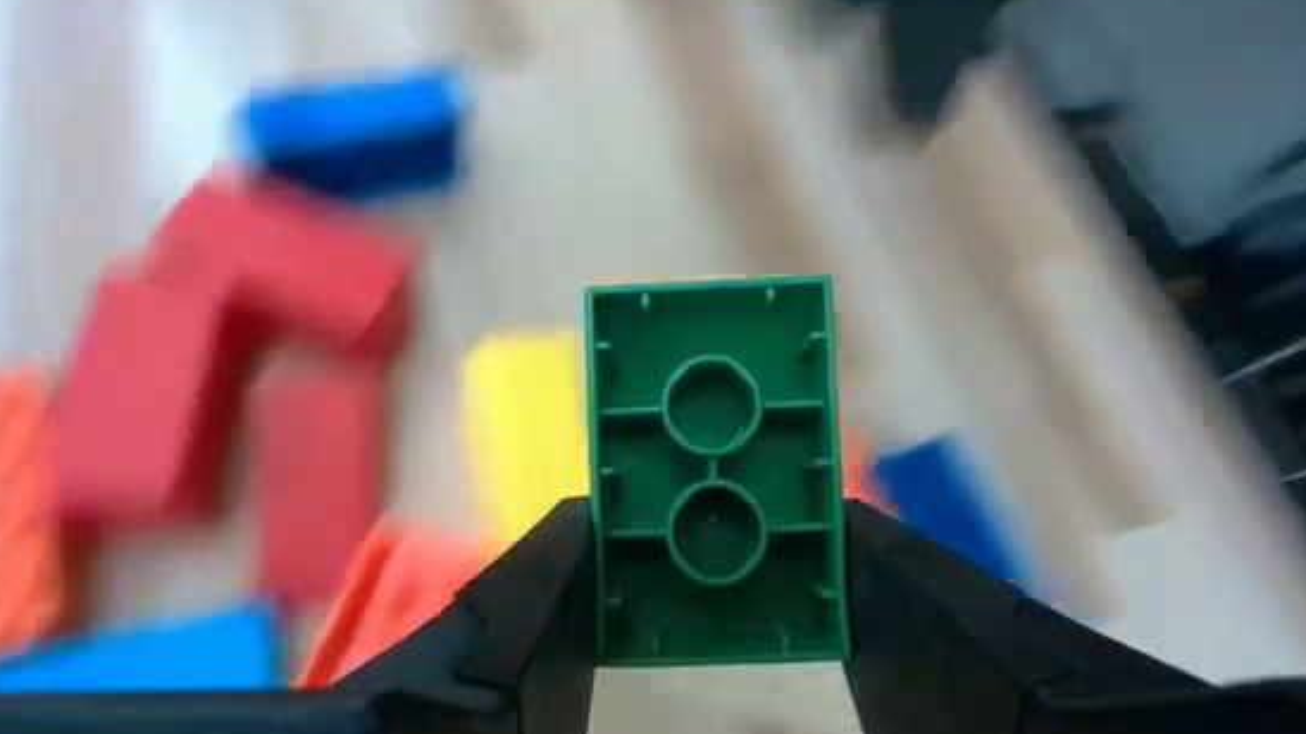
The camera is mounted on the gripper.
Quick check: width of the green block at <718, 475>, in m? 0.030
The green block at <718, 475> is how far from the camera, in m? 0.095
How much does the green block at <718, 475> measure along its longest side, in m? 0.047
